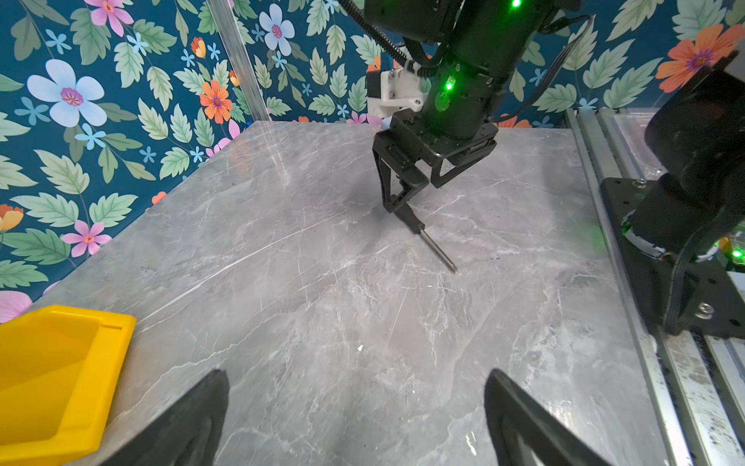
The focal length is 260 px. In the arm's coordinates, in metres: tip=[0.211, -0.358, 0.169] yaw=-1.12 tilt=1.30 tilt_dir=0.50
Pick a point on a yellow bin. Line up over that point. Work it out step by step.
Yellow bin: pixel (63, 346)
Going straight down, the gripper lands at: (392, 465)
Error right in the image ~ -0.348 m
Error up in the image ~ 0.100 m
Image right, in the arm's axes = (cos(yaw), sin(yaw)) = (cos(-1.12), sin(-1.12)) = (0.436, -0.900)
Image up, in the arm's axes = (-sin(yaw), cos(yaw)) = (0.900, 0.436)
Move = error right * image right + error up * image up = -0.348 * (0.436, -0.900) + 0.100 * (0.900, 0.436) = (-0.062, 0.357) m
New position = tip + move = (0.211, -0.358) + (-0.062, 0.357) = (0.149, -0.001) m
Distance to move = sqrt((-0.062)**2 + 0.357**2) = 0.362 m
Already lined up (within 0.02 m)? 0.362 >= 0.02, so no
